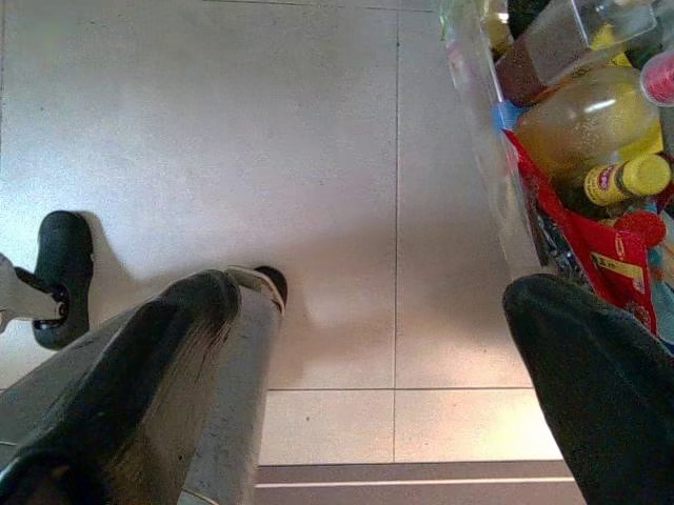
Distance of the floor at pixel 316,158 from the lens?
25.4 in

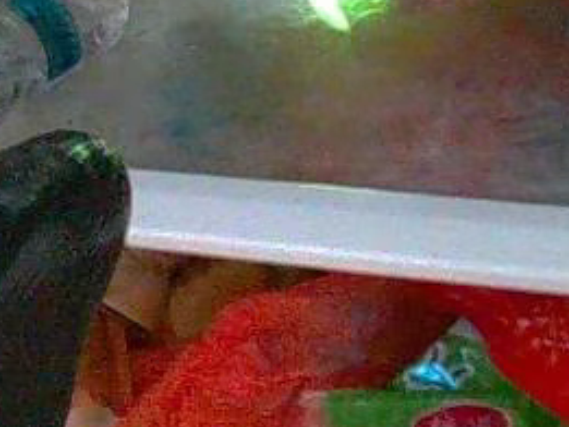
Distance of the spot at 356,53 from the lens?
15.6 in

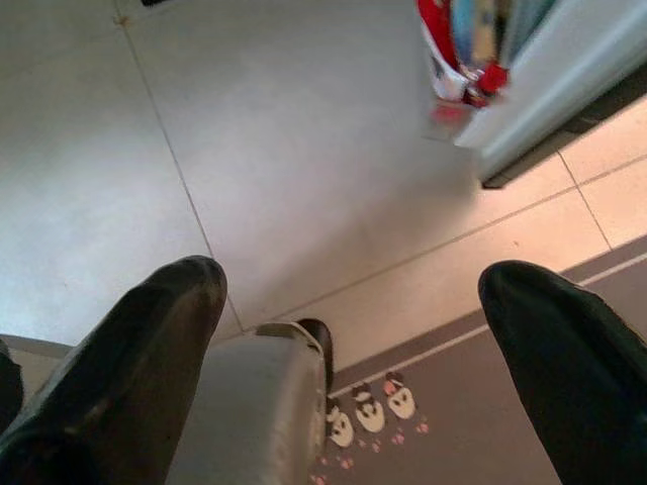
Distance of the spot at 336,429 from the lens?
24.4 in

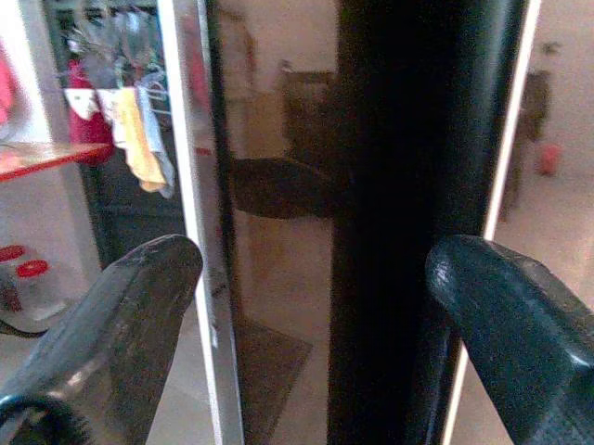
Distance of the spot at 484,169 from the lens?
3.6 in

